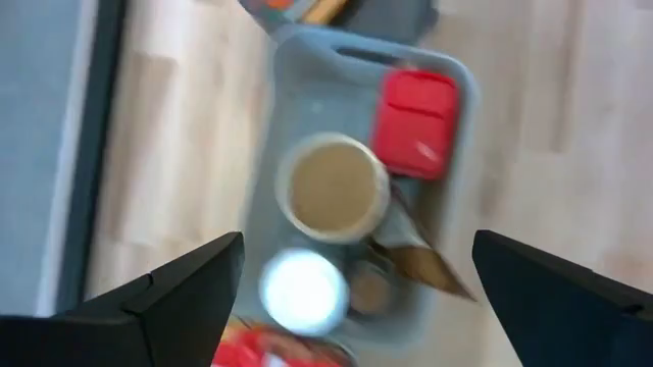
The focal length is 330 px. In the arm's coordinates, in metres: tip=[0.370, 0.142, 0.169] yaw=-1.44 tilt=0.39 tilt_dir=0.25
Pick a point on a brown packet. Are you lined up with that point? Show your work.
Brown packet: pixel (420, 262)
Where the gripper would land: (355, 226)
Error right in the picture ≈ 0.040 m
Error up in the picture ≈ -0.023 m
Picture right, in the arm's axes = (cos(yaw), sin(yaw)) = (cos(-1.44), sin(-1.44)) = (0.130, -0.991)
Picture up, in the arm's axes = (-sin(yaw), cos(yaw)) = (0.991, 0.130)
Move = error right × picture right + error up × picture up = 0.040 × (0.130, -0.991) + (-0.023) × (0.991, 0.130) = (-0.018, -0.043) m
New position = tip + move = (0.370, 0.142) + (-0.018, -0.043) = (0.352, 0.099) m
Length of the move = √((-0.018)² + (-0.043)²) = 0.047 m
Lined up (within 0.02 m)? 0.047 ≥ 0.02, so no
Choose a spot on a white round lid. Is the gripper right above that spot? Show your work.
White round lid: pixel (300, 291)
Where the gripper would land: (355, 226)
Error right in the picture ≈ -0.030 m
Error up in the picture ≈ -0.034 m
Picture right, in the arm's axes = (cos(yaw), sin(yaw)) = (cos(-1.44), sin(-1.44)) = (0.130, -0.991)
Picture up, in the arm's axes = (-sin(yaw), cos(yaw)) = (0.991, 0.130)
Move = error right × picture right + error up × picture up = -0.030 × (0.130, -0.991) + (-0.034) × (0.991, 0.130) = (-0.038, 0.025) m
New position = tip + move = (0.370, 0.142) + (-0.038, 0.025) = (0.332, 0.167) m
Length of the move = √((-0.038)² + 0.025²) = 0.045 m
Lined up (within 0.02 m)? 0.045 ≥ 0.02, so no
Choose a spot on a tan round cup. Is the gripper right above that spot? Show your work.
Tan round cup: pixel (333, 191)
Where the gripper would land: (355, 226)
Error right in the picture ≈ -0.013 m
Error up in the picture ≈ 0.020 m
Picture right, in the arm's axes = (cos(yaw), sin(yaw)) = (cos(-1.44), sin(-1.44)) = (0.130, -0.991)
Picture up, in the arm's axes = (-sin(yaw), cos(yaw)) = (0.991, 0.130)
Move = error right × picture right + error up × picture up = -0.013 × (0.130, -0.991) + 0.020 × (0.991, 0.130) = (0.018, 0.015) m
New position = tip + move = (0.370, 0.142) + (0.018, 0.015) = (0.388, 0.157) m
Length of the move = √(0.018² + 0.015²) = 0.023 m
Lined up (within 0.02 m)? 0.023 ≥ 0.02, so no
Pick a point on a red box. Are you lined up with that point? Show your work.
Red box: pixel (413, 120)
Where the gripper would land: (355, 226)
Error right in the picture ≈ 0.037 m
Error up in the picture ≈ 0.064 m
Picture right, in the arm's axes = (cos(yaw), sin(yaw)) = (cos(-1.44), sin(-1.44)) = (0.130, -0.991)
Picture up, in the arm's axes = (-sin(yaw), cos(yaw)) = (0.991, 0.130)
Move = error right × picture right + error up × picture up = 0.037 × (0.130, -0.991) + 0.064 × (0.991, 0.130) = (0.068, -0.028) m
New position = tip + move = (0.370, 0.142) + (0.068, -0.028) = (0.438, 0.114) m
Length of the move = √(0.068² + (-0.028)²) = 0.074 m
Lined up (within 0.02 m)? 0.074 ≥ 0.02, so no
